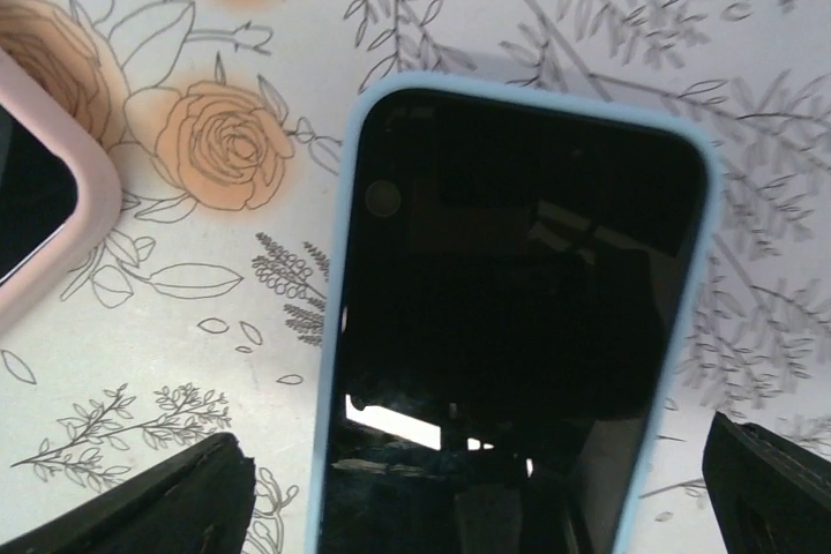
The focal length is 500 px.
How should the jaws travel relative to themselves to get to the pale blue case at column 525, row 97 (cm)? Round it.
Answer:
right 1, up 6, forward 4
How should the jaws travel relative to themselves to get to the phone case at column 16, row 91 (cm)? Round it.
Answer:
left 9, up 6, forward 2
